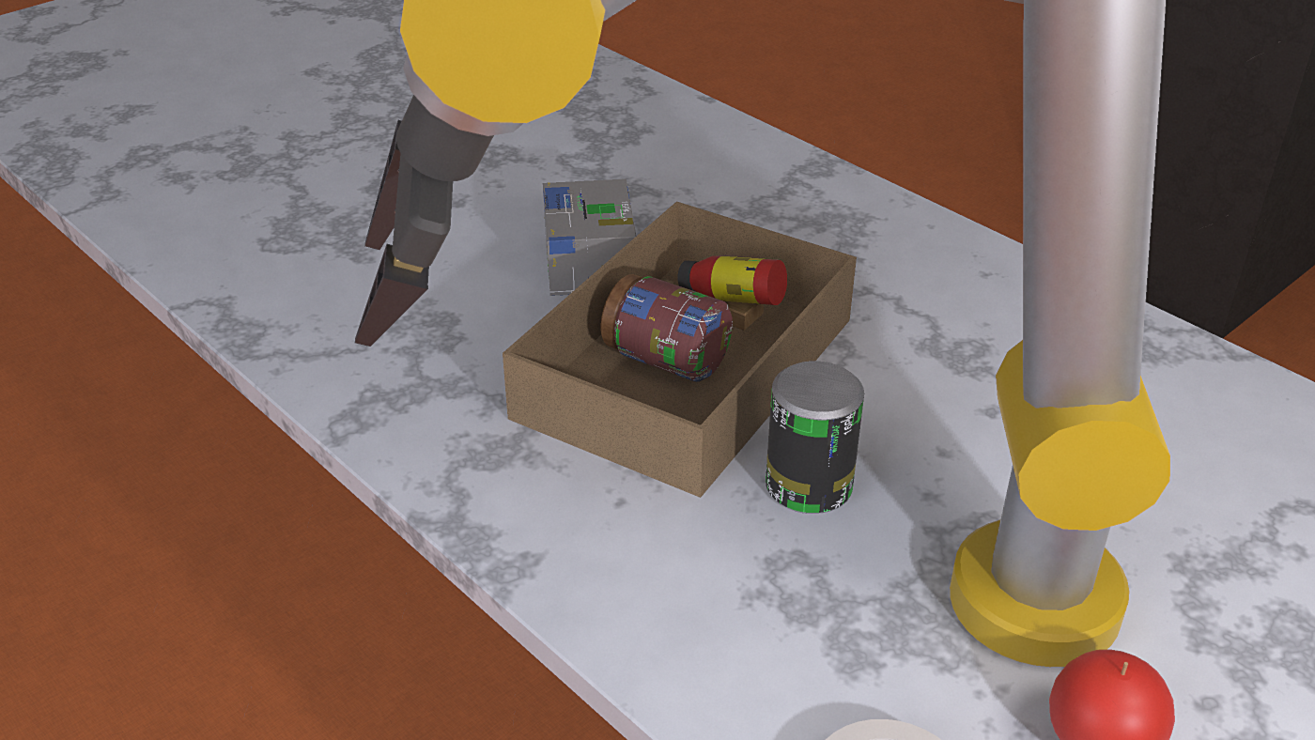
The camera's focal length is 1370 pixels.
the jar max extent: 0.4 ft
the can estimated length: 0.4 ft
